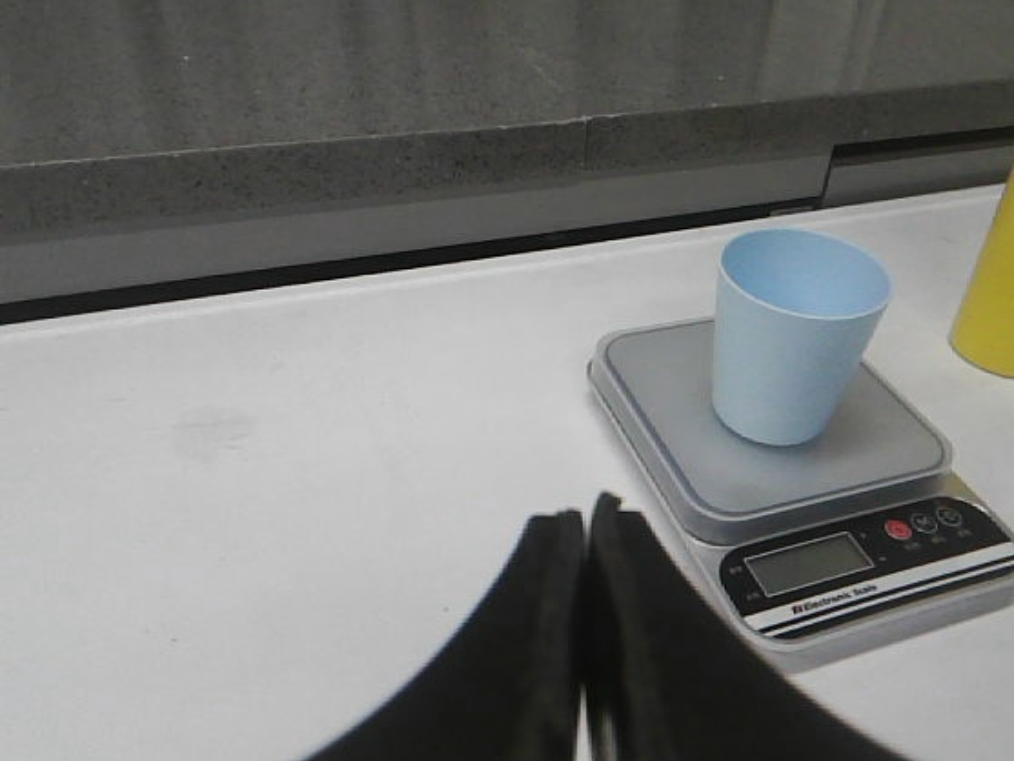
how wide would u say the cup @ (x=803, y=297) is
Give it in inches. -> It measures about 2.5 inches.
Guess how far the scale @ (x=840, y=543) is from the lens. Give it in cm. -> Roughly 39.7 centimetres from the viewpoint.
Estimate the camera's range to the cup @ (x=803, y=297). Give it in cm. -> Roughly 43.0 centimetres from the viewpoint.
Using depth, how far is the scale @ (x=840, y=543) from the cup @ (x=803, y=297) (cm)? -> I'd say 11.6 centimetres.
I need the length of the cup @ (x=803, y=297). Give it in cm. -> Probably 10.2 centimetres.
